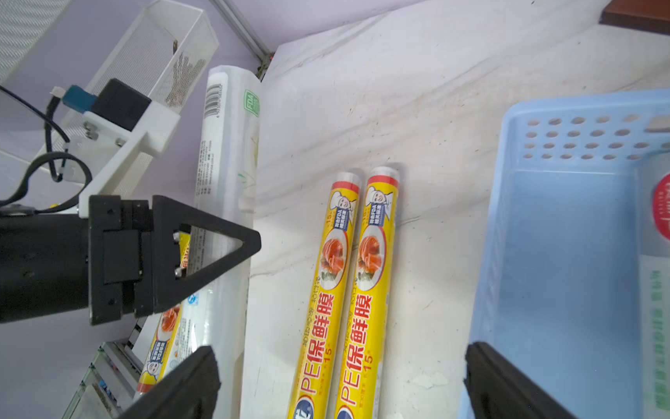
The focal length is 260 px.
Distance, the surface at (x=317, y=46) to the surface at (x=431, y=279)? Use a full sentence. Answer: Taking depth into account, the surface at (x=317, y=46) and the surface at (x=431, y=279) are 21.3 inches apart.
Distance, the surface at (x=29, y=396) to the surface at (x=518, y=220)? Use a full sentence. Answer: Taking depth into account, the surface at (x=29, y=396) and the surface at (x=518, y=220) are 31.8 inches apart.
Distance, the surface at (x=144, y=230) to the surface at (x=495, y=335)? Use a full sentence. Answer: Taking depth into account, the surface at (x=144, y=230) and the surface at (x=495, y=335) are 11.6 inches apart.
Estimate depth: the surface at (x=317, y=46). Use a full sentence. Answer: The photo places the surface at (x=317, y=46) at a depth of 23.6 inches.
Less than 20 inches from the camera: is that where the surface at (x=437, y=360) is? True or false? Answer: true
Depth to the surface at (x=144, y=230), please. Use a full sentence. Answer: The surface at (x=144, y=230) has a depth from the camera of 6.8 inches.
does the surface at (x=518, y=220) sit further than 5 inches away from the lens
True or false? Answer: true
Distance from camera: which is greater, the surface at (x=495, y=335) or the surface at (x=431, y=279)? Use a full sentence. Answer: Between the surface at (x=495, y=335) and the surface at (x=431, y=279), the more distant from the lens is the surface at (x=431, y=279).
